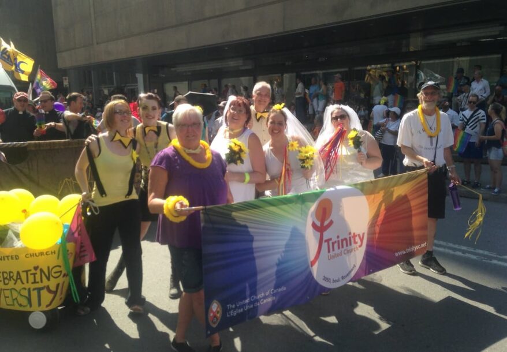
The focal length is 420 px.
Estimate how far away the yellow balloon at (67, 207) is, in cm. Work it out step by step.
Edge pixels: (77, 193), (63, 223)
True size ≈ 30.0 cm
Size in pixels = √((77 - 63)² + (223 - 193)²) = 33 px
Depth = focal length × true size / size in pixels = 420 × 30.0 / 33 = 381.8 cm
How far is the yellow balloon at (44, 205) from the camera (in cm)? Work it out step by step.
Edge pixels: (30, 205), (59, 204)
True size ≈ 27.0 cm
Size in pixels = √((59 - 30)² + (205 - 204)²) = 29 px
Depth = focal length × true size / size in pixels = 420 × 27.0 / 29 = 391.0 cm
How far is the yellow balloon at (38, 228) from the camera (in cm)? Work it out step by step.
Edge pixels: (19, 230), (63, 230)
True size ≈ 33.8 cm
Size in pixels = 63 - 19 = 44 px
Depth = focal length × true size / size in pixels = 420 × 33.8 / 44 = 322.6 cm
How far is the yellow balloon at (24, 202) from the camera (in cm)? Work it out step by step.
Edge pixels: (12, 189), (26, 217)
True size ≈ 29.8 cm
Size in pixels = √((26 - 12)² + (217 - 189)²) = 31 px
Depth = focal length × true size / size in pixels = 420 × 29.8 / 31 = 403.7 cm
